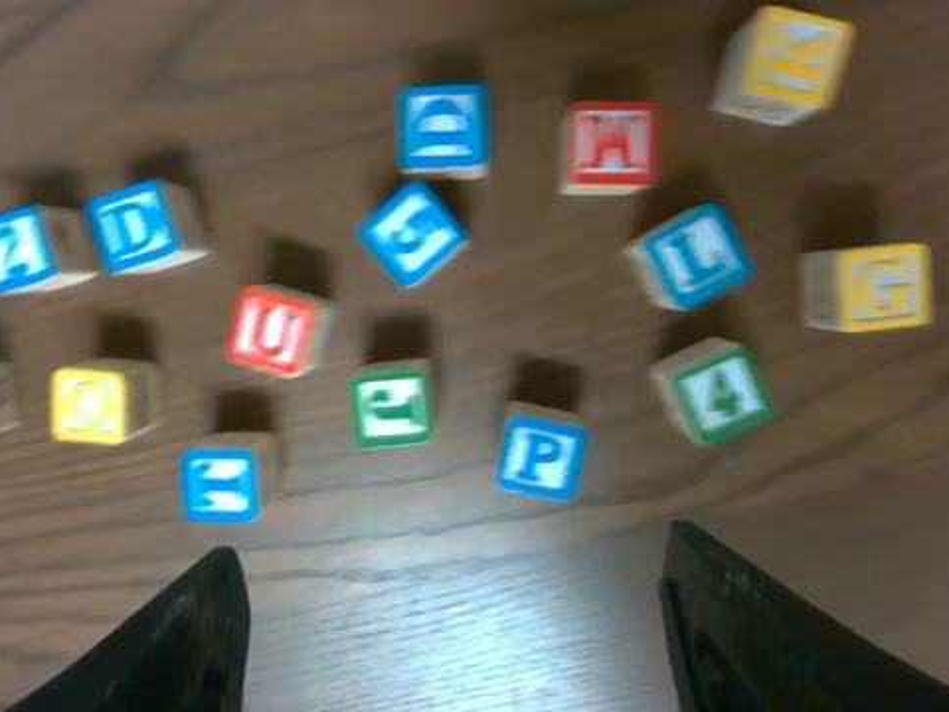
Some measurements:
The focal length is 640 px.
> If the arm on the image's left takes whichever of the two is further left, which does it take, the yellow-faced cube at (105, 392) or the blue cube at (443, 111)?
The yellow-faced cube
> If you edit the photo so the yellow-faced cube at (105, 392) and the blue cube at (443, 111) trade places, would the blue cube at (443, 111) then be on the left or right of the yellow-faced cube at (105, 392)?
Left
> If the photo is rotated 90 degrees clockwise, which ends up farther left: the blue cube at (443, 111) or the yellow-faced cube at (105, 392)?
The yellow-faced cube
> If the picture loses rows of pixels from its top, does the blue cube at (443, 111) outlast the yellow-faced cube at (105, 392)?
No
